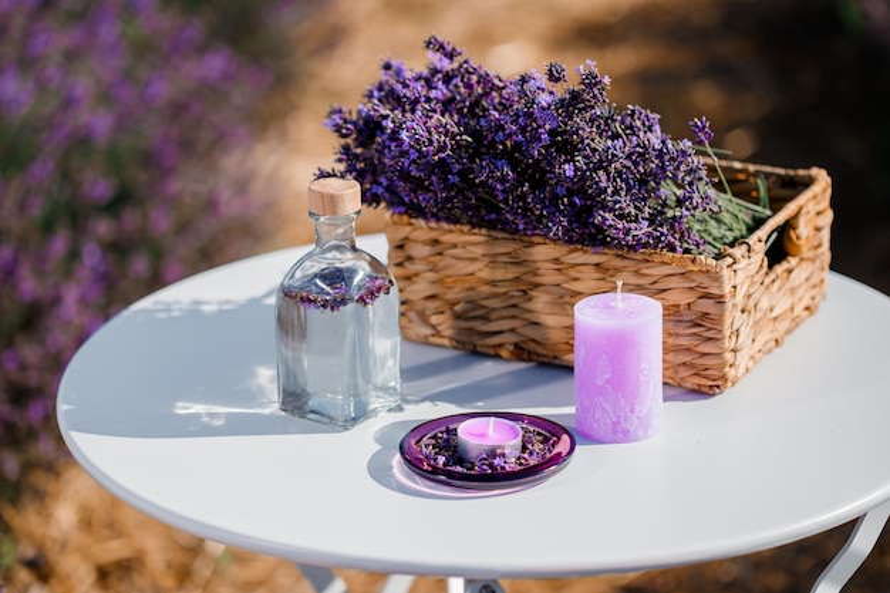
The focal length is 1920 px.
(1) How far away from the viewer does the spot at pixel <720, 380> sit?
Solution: 1.3 m from the camera.
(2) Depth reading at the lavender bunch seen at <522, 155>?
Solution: About 1.3 m.
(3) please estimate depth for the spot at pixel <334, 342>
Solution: It's 1.2 m away.
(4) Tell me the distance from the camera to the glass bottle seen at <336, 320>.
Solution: It's roughly 1.2 m from the lens.
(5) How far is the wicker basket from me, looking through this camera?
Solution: It's about 1.3 m away.
